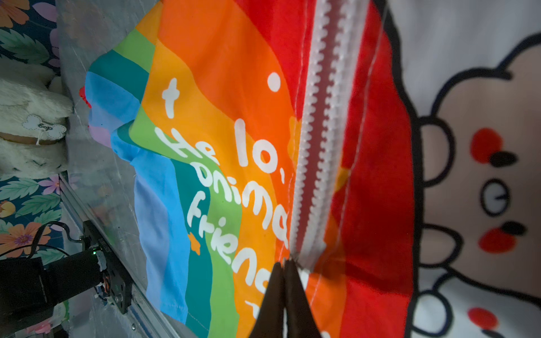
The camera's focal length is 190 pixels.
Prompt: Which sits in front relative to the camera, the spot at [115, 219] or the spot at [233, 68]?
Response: spot at [233, 68]

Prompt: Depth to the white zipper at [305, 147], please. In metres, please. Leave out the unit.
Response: 0.082

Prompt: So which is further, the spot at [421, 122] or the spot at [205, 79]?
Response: spot at [205, 79]

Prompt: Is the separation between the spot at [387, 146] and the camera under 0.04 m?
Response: no

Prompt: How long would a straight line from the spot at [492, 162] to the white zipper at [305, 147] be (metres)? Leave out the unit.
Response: 0.067

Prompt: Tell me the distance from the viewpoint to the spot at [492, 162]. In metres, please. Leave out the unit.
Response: 0.067

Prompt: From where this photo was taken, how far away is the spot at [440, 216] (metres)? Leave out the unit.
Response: 0.077

